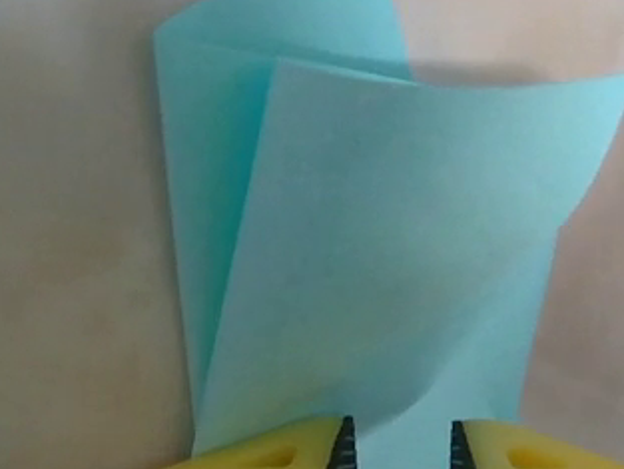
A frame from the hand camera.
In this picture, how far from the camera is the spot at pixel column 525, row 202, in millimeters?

108 mm

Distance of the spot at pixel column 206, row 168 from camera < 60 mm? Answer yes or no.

no

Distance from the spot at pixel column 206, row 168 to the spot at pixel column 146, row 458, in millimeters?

30 mm

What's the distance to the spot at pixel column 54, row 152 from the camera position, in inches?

2.7 in

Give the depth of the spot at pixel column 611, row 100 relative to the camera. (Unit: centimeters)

11.6 cm

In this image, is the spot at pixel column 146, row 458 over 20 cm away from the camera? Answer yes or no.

no

